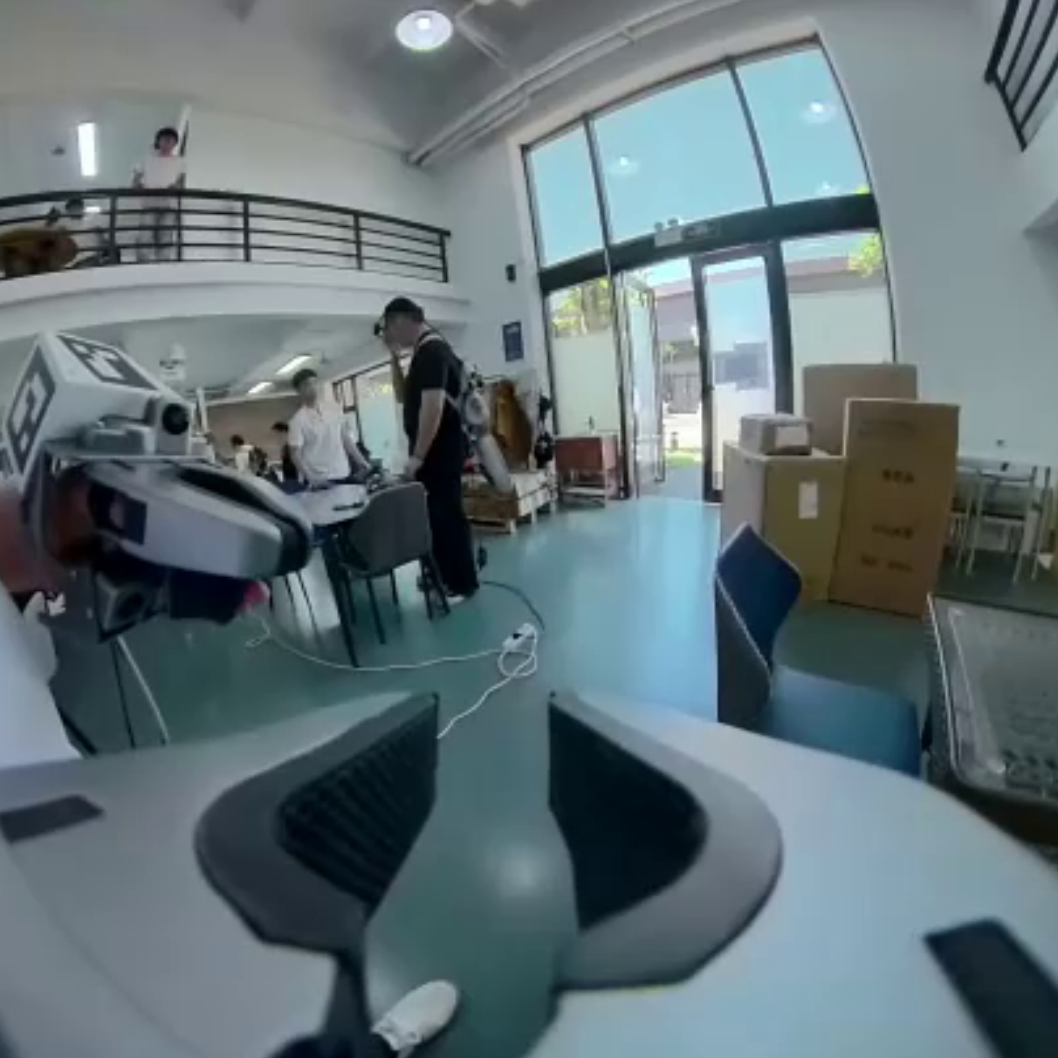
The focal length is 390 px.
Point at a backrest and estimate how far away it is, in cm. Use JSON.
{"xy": [394, 530], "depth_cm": 191.4}
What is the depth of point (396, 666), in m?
1.834
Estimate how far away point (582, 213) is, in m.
3.999
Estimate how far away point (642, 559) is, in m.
2.804
